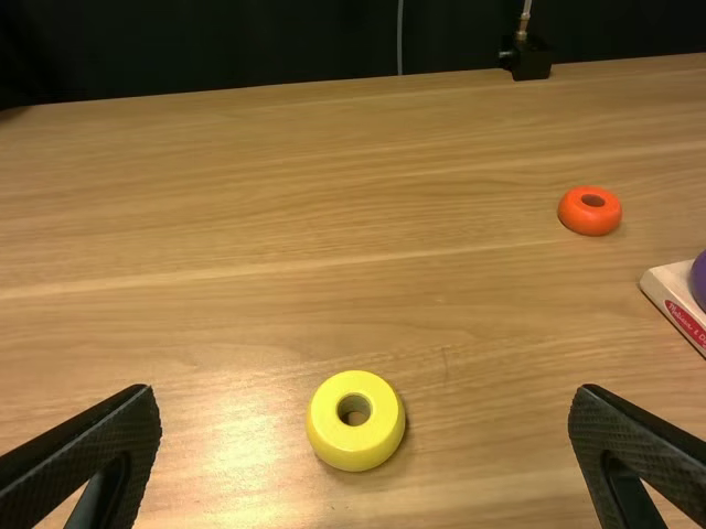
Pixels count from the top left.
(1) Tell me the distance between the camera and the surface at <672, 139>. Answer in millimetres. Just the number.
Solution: 419
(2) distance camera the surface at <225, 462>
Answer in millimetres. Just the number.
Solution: 210
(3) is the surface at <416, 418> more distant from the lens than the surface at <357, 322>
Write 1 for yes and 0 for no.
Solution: 0
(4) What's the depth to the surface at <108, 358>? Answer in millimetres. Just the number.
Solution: 258
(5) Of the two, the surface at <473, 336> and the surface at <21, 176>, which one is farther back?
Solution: surface at <21, 176>
